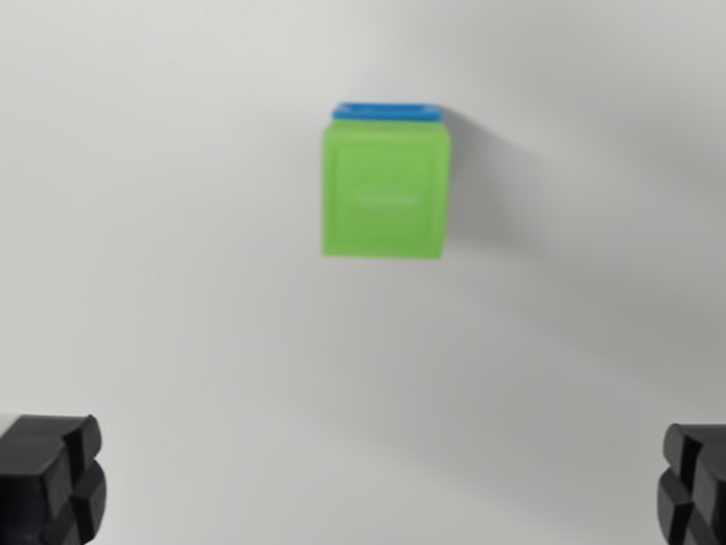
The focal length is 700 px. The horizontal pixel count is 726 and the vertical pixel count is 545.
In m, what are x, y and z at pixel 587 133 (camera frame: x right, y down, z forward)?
(0.127, -0.079, 0.392)

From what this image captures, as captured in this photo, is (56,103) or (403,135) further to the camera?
(56,103)

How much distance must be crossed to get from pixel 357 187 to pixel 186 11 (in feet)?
0.53

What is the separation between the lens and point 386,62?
0.39 meters

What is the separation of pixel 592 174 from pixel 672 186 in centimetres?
4.6

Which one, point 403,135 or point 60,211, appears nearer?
point 403,135

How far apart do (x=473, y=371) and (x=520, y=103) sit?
0.17m

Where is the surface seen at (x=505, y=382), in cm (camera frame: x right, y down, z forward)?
(8.9, 6.9, 44.2)

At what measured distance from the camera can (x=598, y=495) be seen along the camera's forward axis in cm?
46.4

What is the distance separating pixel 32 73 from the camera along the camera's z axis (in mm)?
397

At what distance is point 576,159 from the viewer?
1.303 ft

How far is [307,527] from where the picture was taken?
0.48 metres

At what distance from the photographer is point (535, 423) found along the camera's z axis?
1.475 ft

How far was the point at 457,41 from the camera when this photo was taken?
381 millimetres

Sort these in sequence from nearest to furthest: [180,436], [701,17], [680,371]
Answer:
[701,17]
[680,371]
[180,436]

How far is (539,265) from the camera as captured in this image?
0.42m

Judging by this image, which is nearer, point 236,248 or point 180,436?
point 236,248

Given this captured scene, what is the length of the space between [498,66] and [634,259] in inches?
5.54

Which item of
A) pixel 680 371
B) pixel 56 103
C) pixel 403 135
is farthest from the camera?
pixel 680 371

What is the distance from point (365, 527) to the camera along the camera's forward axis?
47.8 cm

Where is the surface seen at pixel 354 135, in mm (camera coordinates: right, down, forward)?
(-3, -57, 295)

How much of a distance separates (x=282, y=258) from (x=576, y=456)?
228 mm

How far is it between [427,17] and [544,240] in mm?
144
